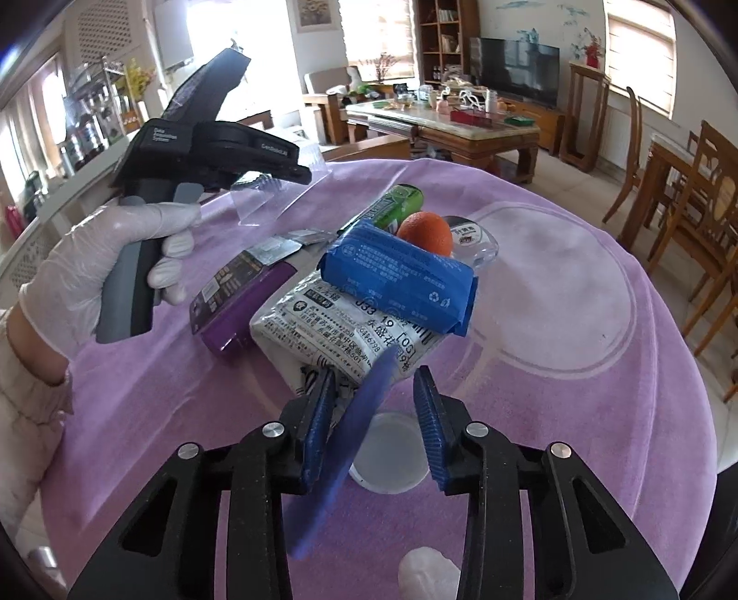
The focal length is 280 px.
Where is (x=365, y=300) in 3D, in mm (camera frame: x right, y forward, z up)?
(-2, 131, 5)

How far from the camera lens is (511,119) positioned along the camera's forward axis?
1.346m

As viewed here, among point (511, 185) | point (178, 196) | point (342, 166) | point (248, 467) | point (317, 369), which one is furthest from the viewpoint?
point (342, 166)

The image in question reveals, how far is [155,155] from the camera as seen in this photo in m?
0.100

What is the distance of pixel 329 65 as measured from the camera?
243.2 centimetres

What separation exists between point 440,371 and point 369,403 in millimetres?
50

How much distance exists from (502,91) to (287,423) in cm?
373.0

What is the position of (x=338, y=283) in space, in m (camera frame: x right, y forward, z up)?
(-0.014, 0.133, 0.013)

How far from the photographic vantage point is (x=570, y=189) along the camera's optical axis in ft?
5.566

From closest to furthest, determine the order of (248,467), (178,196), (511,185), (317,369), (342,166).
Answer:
1. (248,467)
2. (317,369)
3. (178,196)
4. (511,185)
5. (342,166)

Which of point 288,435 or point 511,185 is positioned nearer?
point 288,435

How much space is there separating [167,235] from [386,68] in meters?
3.926

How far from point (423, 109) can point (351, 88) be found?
1.260m

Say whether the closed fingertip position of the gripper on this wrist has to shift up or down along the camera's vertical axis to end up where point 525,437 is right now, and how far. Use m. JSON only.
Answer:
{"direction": "down", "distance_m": 0.022}

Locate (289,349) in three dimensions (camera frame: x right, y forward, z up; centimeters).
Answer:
(-3.6, 12.6, -1.8)

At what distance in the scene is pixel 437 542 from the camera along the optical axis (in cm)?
8.5

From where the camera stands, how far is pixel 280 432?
75mm

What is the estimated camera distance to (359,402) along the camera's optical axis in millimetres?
104

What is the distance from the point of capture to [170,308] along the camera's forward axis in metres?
0.190

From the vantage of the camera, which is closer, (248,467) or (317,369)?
(248,467)

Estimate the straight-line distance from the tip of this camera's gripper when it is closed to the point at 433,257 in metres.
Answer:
0.067

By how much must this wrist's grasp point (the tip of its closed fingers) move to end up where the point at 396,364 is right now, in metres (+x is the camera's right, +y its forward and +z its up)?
(0.010, -0.011, 0.014)

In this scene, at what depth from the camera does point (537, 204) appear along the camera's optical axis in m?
0.219

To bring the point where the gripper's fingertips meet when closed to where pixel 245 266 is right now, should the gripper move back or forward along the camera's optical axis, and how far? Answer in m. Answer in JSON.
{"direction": "forward", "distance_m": 0.048}

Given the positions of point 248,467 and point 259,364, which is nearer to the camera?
point 248,467

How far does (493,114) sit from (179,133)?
74.50 inches

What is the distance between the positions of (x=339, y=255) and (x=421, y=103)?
230.2cm
